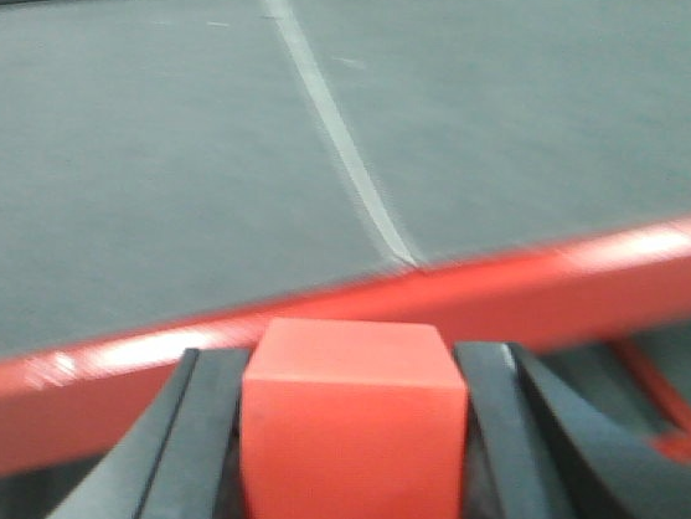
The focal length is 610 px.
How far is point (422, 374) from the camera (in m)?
0.094
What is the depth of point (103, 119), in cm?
76.0
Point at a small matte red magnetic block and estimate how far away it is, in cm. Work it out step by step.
Location: (356, 406)
Opposite edges: (241, 428), (464, 428)
Apparent size = 464 - 241 = 223 px
Actual size ~ 3.3 cm
Depth = focal length * actual size / apparent size = 610 * 3.3 / 223 = 9.0 cm
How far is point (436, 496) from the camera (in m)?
0.093
